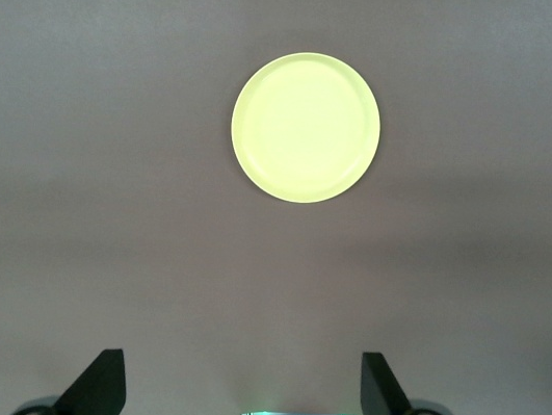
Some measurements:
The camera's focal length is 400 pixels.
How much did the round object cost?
I can't tell what it cost from a photo.
Report the point-to-point distance between pixel (182, 404) and the yellow plate near (306, 127).
My estimate is 477 millimeters.
is the yellow plate near (306, 127) further away than 200 millimeters from cam
True or false?
True
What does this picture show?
A pale yellow-green plate sits on a plain greyish surface, with two dark gripper fingers at the bottom and a bit of something teal at the lower edge.
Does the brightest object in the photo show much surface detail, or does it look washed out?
It looks washed out, with very little detail visible on its surface.
Please determine how far apart pixel (269, 103) and pixel (38, 374) are.
About 563 millimeters, straight-line.
